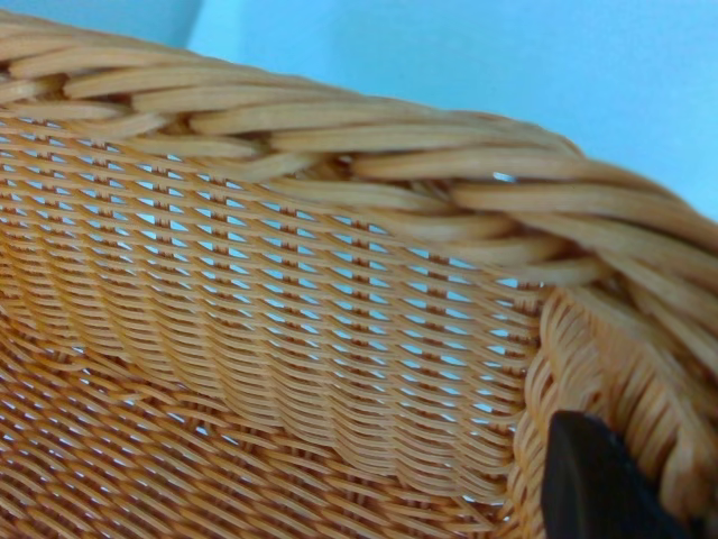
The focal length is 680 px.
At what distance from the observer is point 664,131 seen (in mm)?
247

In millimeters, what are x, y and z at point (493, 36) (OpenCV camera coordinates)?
(58, -99, 283)

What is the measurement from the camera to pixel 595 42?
0.256 metres

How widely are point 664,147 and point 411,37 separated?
12.2cm

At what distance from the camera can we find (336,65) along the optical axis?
1.122 feet

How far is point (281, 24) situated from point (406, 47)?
3.29 inches

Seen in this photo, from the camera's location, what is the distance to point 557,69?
0.268 metres

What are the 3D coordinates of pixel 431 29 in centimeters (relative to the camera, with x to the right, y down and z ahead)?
(3.4, -10.8, 30.1)

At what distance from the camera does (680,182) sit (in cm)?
24.6

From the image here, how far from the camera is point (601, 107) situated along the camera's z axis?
10.22 inches

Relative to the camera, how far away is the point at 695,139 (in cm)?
24.1

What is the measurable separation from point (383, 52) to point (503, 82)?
0.214 feet

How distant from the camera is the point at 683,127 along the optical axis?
0.242 metres

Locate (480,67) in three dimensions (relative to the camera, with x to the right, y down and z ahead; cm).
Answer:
(5.4, -8.8, 28.9)

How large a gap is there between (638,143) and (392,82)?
0.386 feet

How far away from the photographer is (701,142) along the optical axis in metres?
0.240
